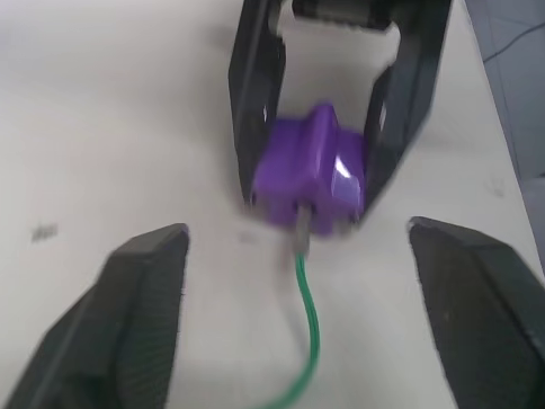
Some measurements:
- how far away is point (404, 131) from the camera in this shot
I need it in centimetres.
- 12.9 cm from the camera.
- What is the distance between the camera and point (485, 252), in centimetres?
- Depth: 7.3 cm.
- How much distance lies between point (356, 219) and point (404, 131), point to point, in centimetres?
- Around 2.9 cm.
